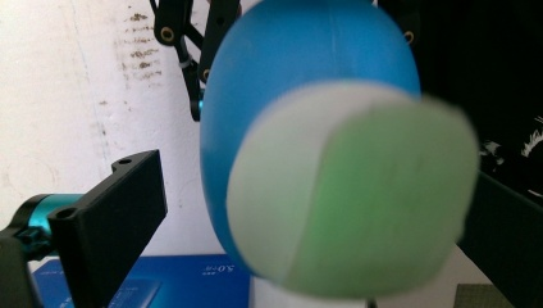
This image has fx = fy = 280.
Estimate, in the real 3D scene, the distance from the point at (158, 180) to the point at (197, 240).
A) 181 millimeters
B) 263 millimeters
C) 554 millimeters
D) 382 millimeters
B
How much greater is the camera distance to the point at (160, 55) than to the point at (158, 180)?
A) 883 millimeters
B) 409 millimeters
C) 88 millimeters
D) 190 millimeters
D
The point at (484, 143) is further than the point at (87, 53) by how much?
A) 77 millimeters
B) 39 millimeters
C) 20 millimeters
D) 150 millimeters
A
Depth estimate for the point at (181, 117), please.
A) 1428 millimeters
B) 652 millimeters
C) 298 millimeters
C
